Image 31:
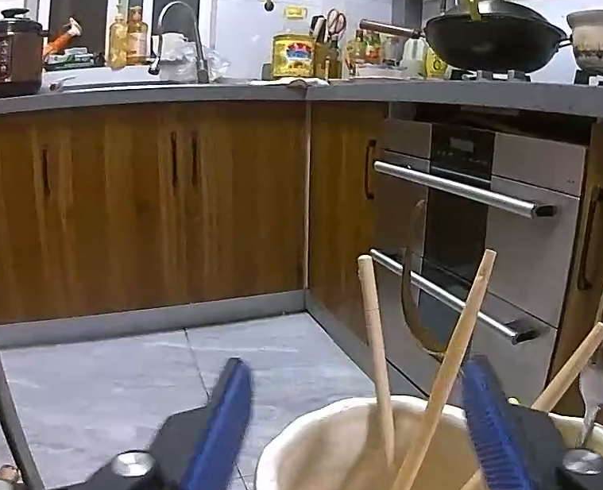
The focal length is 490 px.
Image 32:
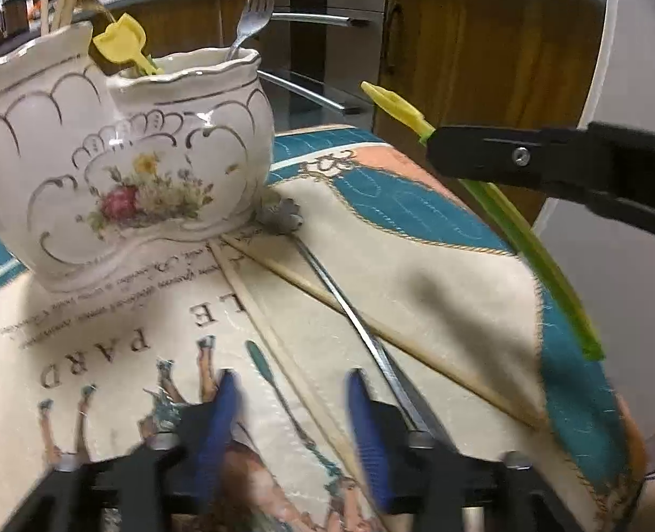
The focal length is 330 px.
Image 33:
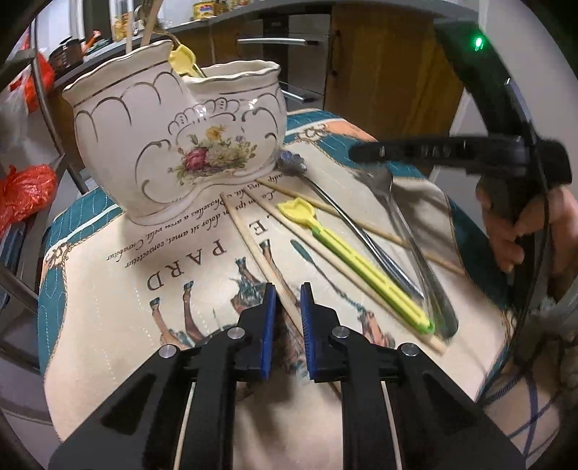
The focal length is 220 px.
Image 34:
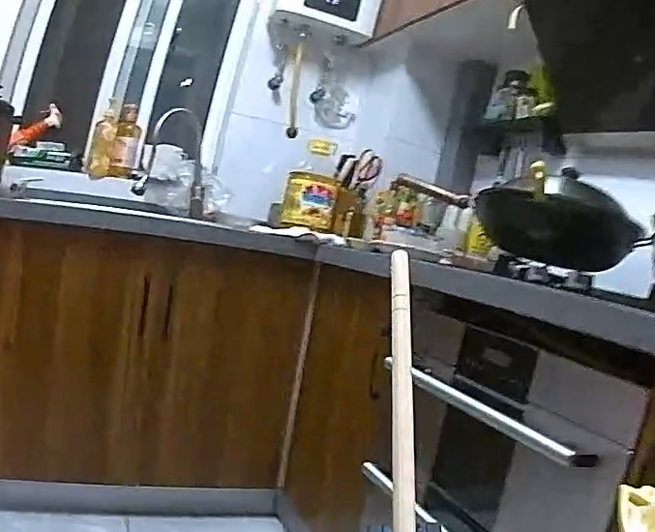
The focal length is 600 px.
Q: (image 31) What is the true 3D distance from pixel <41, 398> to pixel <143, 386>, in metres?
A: I get 0.30 m.
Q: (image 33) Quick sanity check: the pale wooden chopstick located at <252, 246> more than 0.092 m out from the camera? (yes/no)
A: yes
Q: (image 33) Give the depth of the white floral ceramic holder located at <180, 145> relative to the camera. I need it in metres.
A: Approximately 0.13 m.
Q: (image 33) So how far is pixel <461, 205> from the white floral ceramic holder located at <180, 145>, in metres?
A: That's roughly 0.43 m.
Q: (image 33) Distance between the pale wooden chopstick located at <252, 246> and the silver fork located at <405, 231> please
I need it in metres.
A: Approximately 0.12 m.
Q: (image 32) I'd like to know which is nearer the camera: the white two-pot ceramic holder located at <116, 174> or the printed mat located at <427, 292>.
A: The white two-pot ceramic holder is nearer.
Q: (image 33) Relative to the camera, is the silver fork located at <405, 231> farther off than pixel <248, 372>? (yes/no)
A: yes
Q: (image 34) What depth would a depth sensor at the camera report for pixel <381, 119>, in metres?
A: Close to 2.00 m.
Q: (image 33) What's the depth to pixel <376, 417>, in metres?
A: I'd estimate 0.04 m.
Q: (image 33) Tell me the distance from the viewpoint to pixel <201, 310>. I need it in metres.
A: Depth: 0.12 m.
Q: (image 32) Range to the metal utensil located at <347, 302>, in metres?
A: The depth is 0.16 m.
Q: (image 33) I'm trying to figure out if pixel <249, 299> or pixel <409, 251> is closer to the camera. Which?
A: That's pixel <249, 299>.
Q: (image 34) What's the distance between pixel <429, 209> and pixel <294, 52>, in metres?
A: Looks like 0.75 m.
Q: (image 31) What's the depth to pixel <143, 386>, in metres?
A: Estimated at 1.28 m.
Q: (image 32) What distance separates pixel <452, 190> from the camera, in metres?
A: The camera is 0.55 m from pixel <452, 190>.
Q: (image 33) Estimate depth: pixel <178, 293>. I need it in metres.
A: It's about 0.13 m away.
